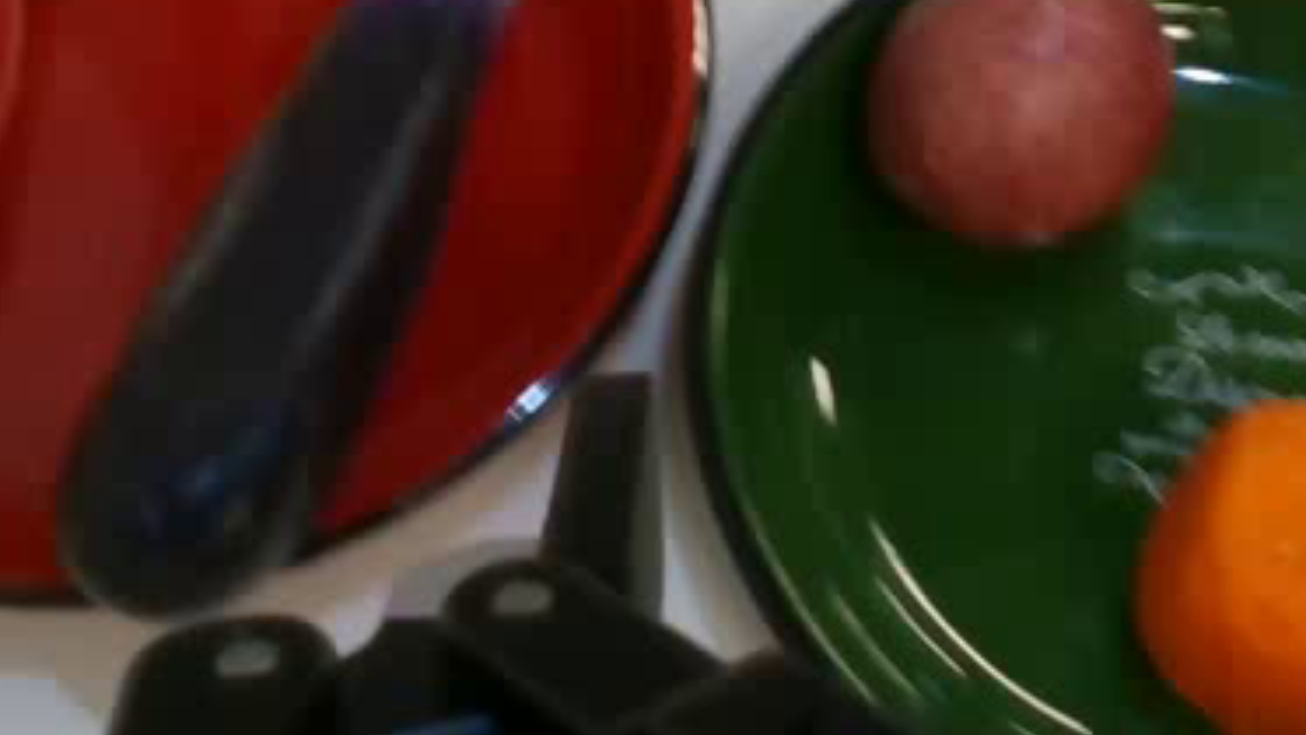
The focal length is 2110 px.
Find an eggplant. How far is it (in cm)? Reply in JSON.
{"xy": [211, 446], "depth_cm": 36.9}
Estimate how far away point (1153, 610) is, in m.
0.406
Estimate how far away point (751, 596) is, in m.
0.411
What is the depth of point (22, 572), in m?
0.403
